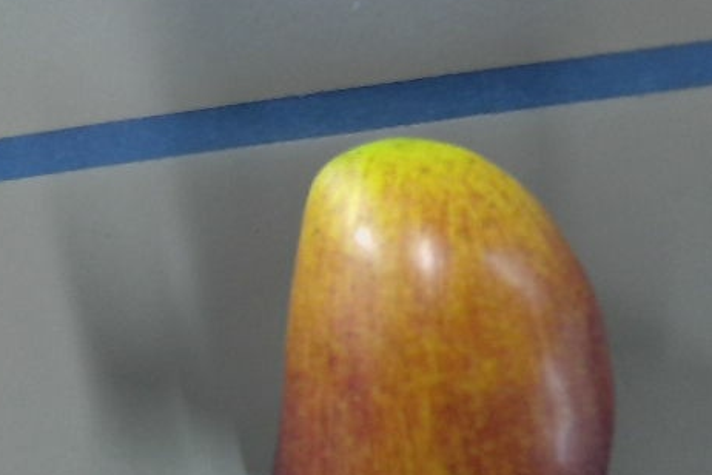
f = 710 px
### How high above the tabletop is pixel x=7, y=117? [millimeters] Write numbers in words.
zero millimetres

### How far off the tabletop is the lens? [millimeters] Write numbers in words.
one hundred sixty-eight millimetres

